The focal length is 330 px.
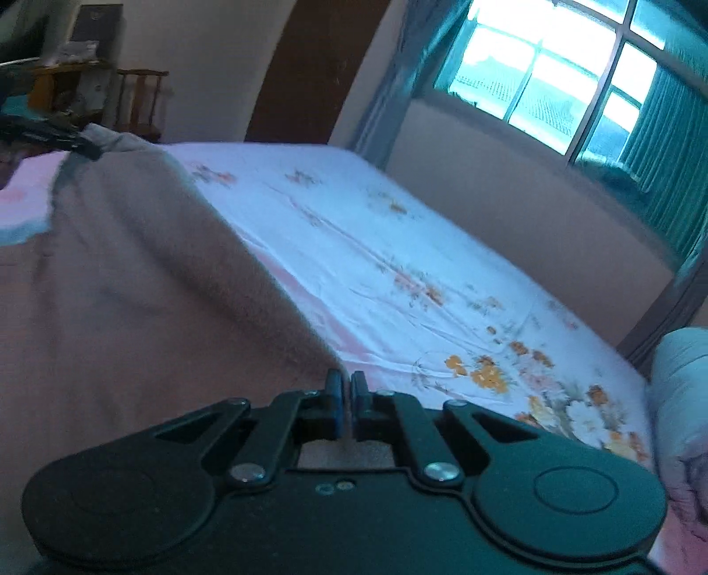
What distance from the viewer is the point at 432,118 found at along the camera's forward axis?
1416 millimetres

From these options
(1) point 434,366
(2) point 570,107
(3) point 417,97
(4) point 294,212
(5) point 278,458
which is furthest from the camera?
(3) point 417,97

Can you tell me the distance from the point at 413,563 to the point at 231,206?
0.62 metres

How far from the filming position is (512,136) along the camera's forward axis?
1226 millimetres

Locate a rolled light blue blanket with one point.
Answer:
(682,385)

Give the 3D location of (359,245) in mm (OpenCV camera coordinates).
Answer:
(22, -108, 622)

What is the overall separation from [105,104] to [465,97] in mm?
1997

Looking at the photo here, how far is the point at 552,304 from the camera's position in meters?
0.84

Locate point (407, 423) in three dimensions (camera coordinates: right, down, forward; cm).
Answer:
(1.5, 3.0, 7.9)

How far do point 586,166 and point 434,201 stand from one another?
822mm

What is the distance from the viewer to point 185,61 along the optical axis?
4.788ft

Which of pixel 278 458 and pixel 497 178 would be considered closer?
pixel 278 458

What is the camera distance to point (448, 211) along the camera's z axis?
1.50 m

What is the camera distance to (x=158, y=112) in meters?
1.57

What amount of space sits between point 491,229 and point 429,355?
117.6 cm

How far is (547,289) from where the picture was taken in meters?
1.30

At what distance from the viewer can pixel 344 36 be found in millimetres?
1496

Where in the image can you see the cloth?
(133, 283)

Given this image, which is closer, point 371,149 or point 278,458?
point 278,458

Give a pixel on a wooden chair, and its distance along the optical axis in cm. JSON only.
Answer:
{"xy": [142, 102], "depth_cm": 141.9}
